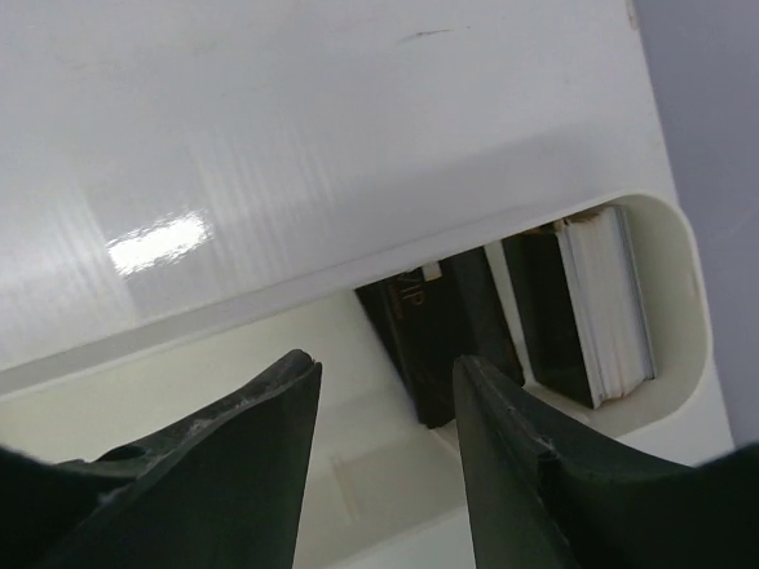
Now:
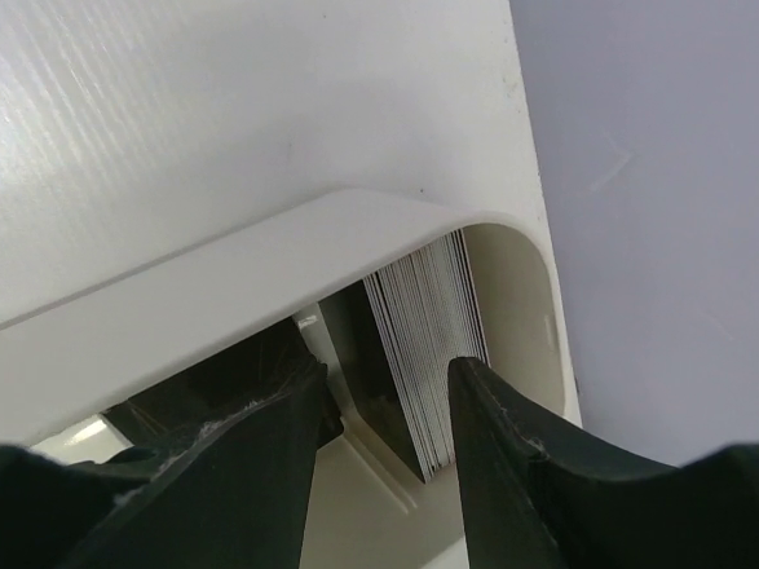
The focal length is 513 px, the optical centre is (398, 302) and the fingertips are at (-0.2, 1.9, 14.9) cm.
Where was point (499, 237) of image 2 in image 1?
[648, 210]
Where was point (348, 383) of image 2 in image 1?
[526, 341]
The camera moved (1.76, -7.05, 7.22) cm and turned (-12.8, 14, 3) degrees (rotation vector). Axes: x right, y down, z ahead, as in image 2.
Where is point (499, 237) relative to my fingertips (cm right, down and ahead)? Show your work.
Same point in image 1: (648, 210)
Lens distortion: small
With the camera's turn undone = (648, 210) rotated by (12.8, -14, -3) degrees = (510, 88)
Shift in y = 88 - 237 = -149 px
Pixels from centre = 88 - 302 = -214 px
Depth = (focal length * move down - pixels from centre * move ahead) / shift = (513 * (-7.05) - (-214) * 7.22) / (-149) = (-3616.65 - (-1545.08)) / (-149) = -2071.57 / (-149) = 13.9 cm
Right of the camera = (x - centre x) * depth / focal length = (499 - 398) * 13.9 / 513 = 2.7 cm
Down from the camera = (y - centre y) * depth / focal length = (237 - 302) * 13.9 / 513 = -1.8 cm
From the fingertips = (right, down, depth) - fingertips = (2.7, -1.8, 13.9) - (-0.2, 1.9, 14.9) = (2.9, -3.7, -1.0) cm
Between the fingers? no
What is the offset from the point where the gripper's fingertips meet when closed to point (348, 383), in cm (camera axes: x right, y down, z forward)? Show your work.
Same point in image 1: (526, 341)
Lens distortion: small
With the camera's turn undone = (526, 341) rotated by (12.8, -14, -3) degrees = (397, 222)
Shift in y = 222 - 383 = -161 px
Pixels from centre = 222 - 302 = -80 px
Depth = (focal length * move down - pixels from centre * move ahead) / shift = (513 * (-7.05) - (-80) * 7.22) / (-161) = (-3616.65 - (-577.6)) / (-161) = -3039.05 / (-161) = 18.9 cm
Right of the camera = (x - centre x) * depth / focal length = (348 - 398) * 18.9 / 513 = -1.8 cm
Down from the camera = (y - centre y) * depth / focal length = (383 - 302) * 18.9 / 513 = 3.0 cm
From the fingertips = (right, down, depth) - fingertips = (-1.8, 3.0, 18.9) - (-0.2, 1.9, 14.9) = (-1.6, 1.1, 4.0) cm
Between the fingers? no
